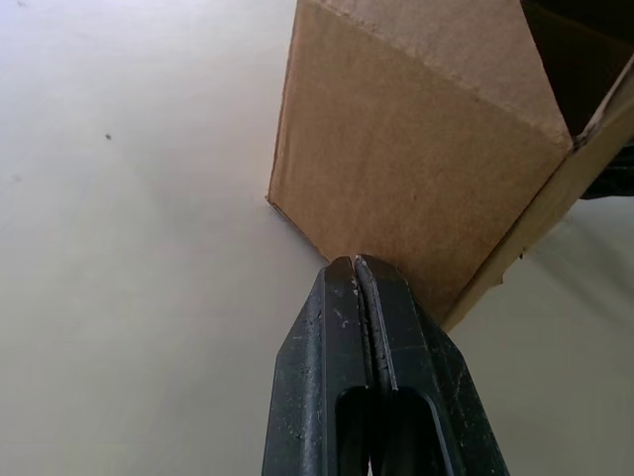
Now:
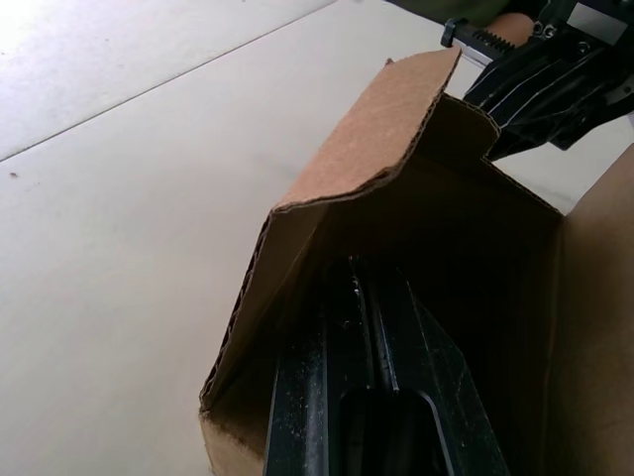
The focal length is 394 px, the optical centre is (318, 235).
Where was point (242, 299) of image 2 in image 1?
on the gripper
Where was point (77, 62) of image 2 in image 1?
out of view
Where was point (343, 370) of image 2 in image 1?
on the gripper
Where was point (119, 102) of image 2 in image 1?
out of view
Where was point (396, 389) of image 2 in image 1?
on the gripper
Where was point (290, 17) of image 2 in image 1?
out of view
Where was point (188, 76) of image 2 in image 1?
out of view
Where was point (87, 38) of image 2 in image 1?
out of view
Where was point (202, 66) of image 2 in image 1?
out of view
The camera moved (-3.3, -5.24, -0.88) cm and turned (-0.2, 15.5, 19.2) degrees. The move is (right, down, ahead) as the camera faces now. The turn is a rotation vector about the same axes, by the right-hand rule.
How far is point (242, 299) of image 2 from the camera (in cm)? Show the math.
In image 1: it moves with the camera, so can't triangulate
Depth: about 6.6 cm
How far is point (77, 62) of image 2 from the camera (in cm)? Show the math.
In image 1: out of view, so can't triangulate
Depth: about 25.4 cm
